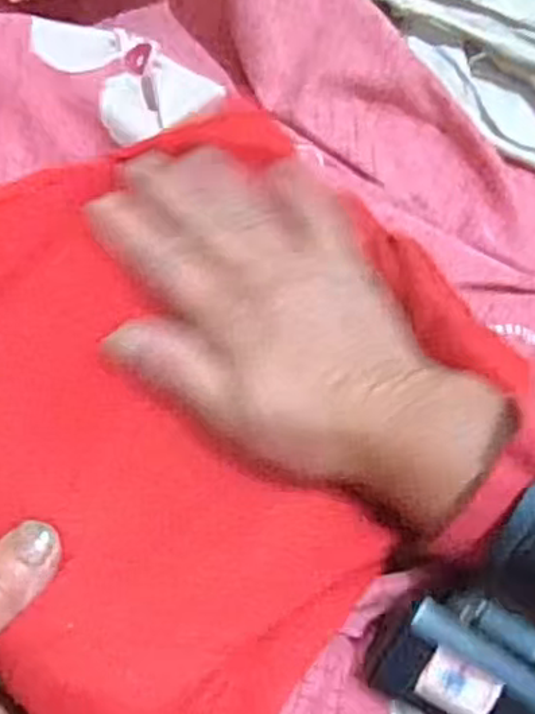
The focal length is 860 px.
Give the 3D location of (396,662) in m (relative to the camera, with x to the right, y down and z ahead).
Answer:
(0.044, 0.106, 0.296)

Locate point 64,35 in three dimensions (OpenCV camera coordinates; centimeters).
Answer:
(-9.0, -14.0, 37.8)

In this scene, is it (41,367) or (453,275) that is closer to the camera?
(41,367)

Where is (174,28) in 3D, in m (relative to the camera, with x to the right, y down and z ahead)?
(-0.050, -0.169, 0.456)

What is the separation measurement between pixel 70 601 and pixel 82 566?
0.51 inches

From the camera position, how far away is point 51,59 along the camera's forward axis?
14.30 inches

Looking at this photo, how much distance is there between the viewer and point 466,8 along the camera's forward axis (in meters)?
0.462

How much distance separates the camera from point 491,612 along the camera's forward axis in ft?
0.918

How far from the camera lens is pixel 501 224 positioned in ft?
1.479

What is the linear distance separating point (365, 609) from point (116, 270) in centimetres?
15.5

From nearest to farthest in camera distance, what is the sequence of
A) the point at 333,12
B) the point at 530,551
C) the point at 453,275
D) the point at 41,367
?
the point at 530,551 < the point at 41,367 < the point at 453,275 < the point at 333,12

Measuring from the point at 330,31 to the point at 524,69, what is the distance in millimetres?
100

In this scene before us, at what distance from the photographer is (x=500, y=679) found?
0.895 feet

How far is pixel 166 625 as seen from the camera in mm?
264

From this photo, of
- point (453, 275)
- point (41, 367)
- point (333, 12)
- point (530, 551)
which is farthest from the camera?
point (333, 12)

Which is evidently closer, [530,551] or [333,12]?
[530,551]

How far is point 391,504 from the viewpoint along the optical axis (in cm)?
29.5

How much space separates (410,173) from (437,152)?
0.019 m

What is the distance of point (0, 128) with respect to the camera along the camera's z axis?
34.3 cm

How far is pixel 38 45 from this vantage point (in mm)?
363

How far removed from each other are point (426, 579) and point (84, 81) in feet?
0.809

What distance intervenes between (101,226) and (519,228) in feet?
0.737
